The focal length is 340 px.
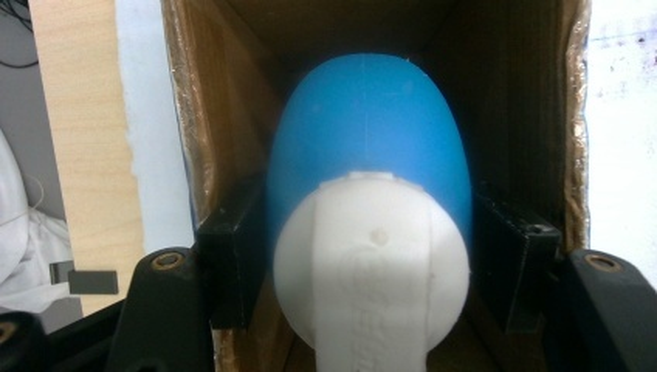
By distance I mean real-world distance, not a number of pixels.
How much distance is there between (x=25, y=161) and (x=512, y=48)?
1321 millimetres

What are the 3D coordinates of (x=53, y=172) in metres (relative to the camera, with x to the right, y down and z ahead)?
(-0.824, -0.041, 0.997)

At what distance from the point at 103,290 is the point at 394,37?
309 millimetres

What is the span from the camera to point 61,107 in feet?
0.934

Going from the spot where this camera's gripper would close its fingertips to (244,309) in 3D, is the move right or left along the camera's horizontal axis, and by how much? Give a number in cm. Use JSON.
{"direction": "left", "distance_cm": 2.9}

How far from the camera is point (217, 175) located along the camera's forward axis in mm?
82

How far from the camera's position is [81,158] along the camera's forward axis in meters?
0.287

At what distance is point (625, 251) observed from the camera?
237mm

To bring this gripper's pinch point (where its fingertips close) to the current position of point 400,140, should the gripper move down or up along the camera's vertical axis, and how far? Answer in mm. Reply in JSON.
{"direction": "up", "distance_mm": 18}

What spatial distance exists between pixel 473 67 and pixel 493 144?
0.036m

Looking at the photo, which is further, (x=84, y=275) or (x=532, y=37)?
(x=84, y=275)

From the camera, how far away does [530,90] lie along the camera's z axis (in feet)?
0.320

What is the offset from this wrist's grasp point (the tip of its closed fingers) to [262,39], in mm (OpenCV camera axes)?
(-39, -73, 36)

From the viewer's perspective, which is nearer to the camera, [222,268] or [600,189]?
[222,268]

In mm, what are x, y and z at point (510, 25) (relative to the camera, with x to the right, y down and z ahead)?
(58, -51, 106)

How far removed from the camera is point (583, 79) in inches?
3.15

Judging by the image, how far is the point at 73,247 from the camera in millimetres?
298

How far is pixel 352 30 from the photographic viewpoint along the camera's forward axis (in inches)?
6.45

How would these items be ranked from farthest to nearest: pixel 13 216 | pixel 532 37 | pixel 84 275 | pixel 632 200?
pixel 13 216
pixel 84 275
pixel 632 200
pixel 532 37

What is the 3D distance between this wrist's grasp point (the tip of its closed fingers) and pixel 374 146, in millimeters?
42

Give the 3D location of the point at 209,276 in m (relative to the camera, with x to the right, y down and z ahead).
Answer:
(-0.025, 0.019, 0.072)

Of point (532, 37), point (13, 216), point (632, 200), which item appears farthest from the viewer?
point (13, 216)

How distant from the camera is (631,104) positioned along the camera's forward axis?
0.228 metres

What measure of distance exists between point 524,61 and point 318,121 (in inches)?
2.65

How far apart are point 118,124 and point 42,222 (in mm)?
981

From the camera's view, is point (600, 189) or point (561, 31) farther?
point (600, 189)

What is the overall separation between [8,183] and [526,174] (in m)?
1.325
